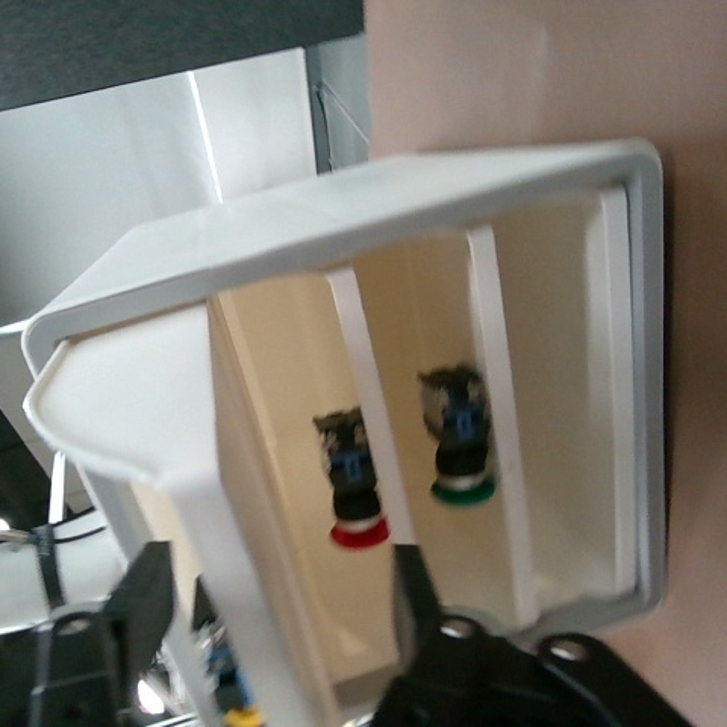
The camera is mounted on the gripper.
**Question:** What distance is the red-capped at (358,530) from the robot's fingertips?
**Answer:** approx. 19.1 cm

**Question:** how far in front of the tool tip is the green-capped button at (464,488), along the approach
**Answer:** approx. 17.8 cm

**Question:** Left/right offset of the green-capped button at (464,488) with respect to the end effector?
**Answer:** right by 9.6 cm

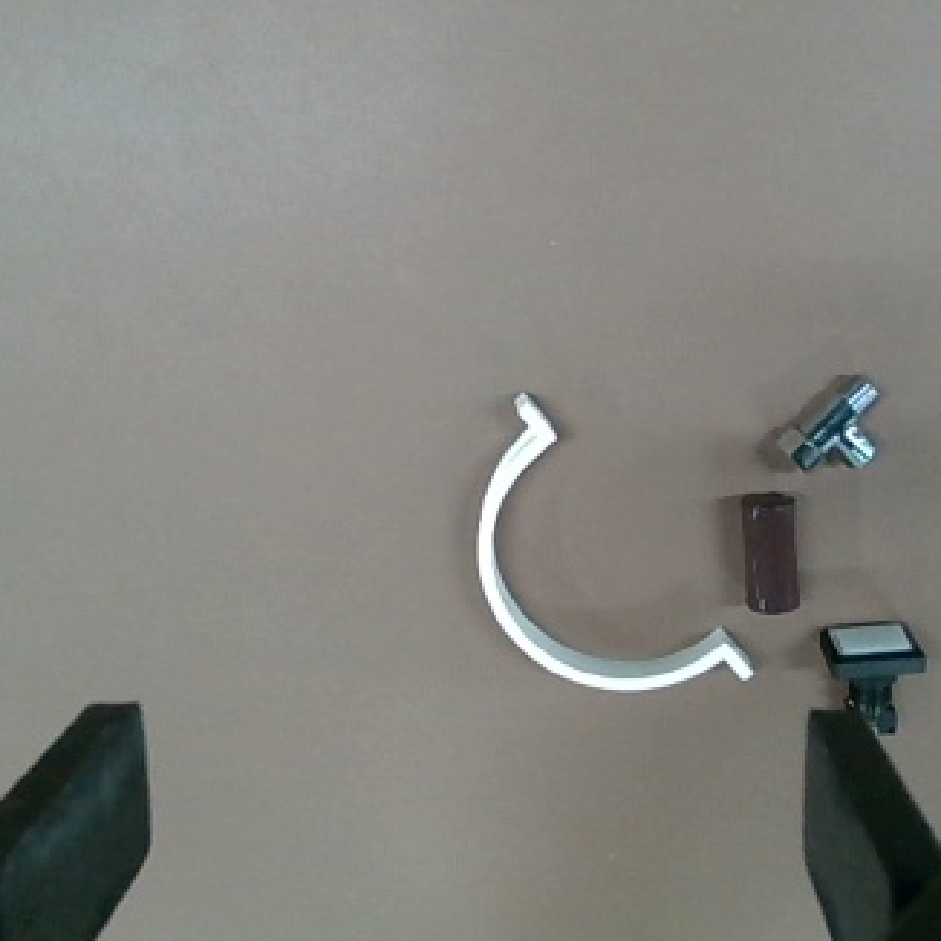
**Question:** What distance is the white C-shaped clamp at (495,570) from the robot's fingertips?
**Answer:** approx. 44.7 cm

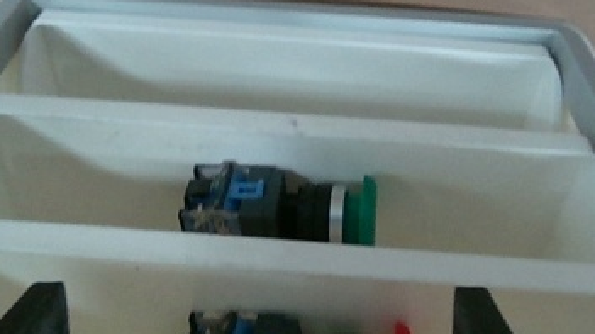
**Question:** What distance is the green-capped push button at (282,209) from the robot's fingertips?
**Answer:** approx. 10.0 cm

